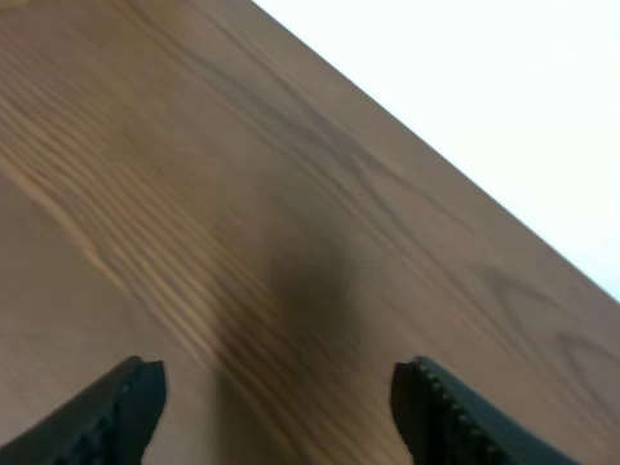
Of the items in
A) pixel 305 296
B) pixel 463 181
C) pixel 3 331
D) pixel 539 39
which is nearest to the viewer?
pixel 3 331

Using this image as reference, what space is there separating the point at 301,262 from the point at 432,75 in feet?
0.81

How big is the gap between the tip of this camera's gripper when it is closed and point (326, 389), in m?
0.23

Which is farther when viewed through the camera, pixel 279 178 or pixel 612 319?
pixel 612 319

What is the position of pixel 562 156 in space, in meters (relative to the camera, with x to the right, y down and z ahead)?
(0.241, -0.072, 0.417)

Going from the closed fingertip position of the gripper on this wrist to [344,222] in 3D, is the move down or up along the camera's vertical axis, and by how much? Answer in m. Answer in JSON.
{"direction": "up", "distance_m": 0.043}

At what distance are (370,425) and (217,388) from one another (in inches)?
4.53

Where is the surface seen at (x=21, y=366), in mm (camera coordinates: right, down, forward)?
(-179, 83, 246)

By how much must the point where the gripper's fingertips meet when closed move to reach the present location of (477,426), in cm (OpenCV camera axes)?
(3.3, -0.4, -2.9)

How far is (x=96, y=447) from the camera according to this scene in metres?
0.07

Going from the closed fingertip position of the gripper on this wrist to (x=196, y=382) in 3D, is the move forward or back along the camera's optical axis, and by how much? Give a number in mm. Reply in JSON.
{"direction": "forward", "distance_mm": 184}

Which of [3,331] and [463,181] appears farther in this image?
[463,181]

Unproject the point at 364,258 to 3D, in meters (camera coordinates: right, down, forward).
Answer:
(0.048, 0.024, 0.380)

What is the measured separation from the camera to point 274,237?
35.7 cm

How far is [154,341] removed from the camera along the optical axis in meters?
0.28

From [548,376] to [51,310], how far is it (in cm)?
41.3

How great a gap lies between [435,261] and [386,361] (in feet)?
0.39

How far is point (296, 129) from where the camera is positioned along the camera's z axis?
42.8 centimetres

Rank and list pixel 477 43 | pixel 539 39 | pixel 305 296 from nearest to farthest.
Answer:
pixel 305 296 → pixel 539 39 → pixel 477 43

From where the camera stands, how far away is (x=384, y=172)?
1.453ft

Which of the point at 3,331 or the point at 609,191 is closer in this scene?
the point at 3,331

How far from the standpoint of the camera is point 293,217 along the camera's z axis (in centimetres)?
37.4

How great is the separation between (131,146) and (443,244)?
1.004 ft

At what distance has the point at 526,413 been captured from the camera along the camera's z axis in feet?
1.19

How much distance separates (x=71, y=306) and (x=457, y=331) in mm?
311

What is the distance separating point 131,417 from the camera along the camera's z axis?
7.9 cm

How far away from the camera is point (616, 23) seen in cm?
33.7
